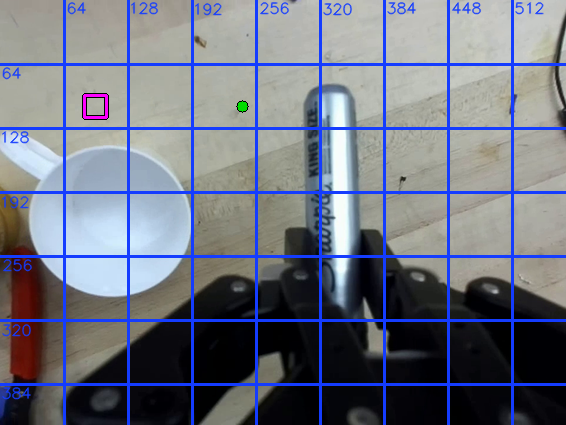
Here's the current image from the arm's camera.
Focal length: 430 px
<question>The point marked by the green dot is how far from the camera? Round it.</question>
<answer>0.28 m.</answer>
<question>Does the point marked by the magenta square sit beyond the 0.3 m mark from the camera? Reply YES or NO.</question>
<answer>NO.</answer>
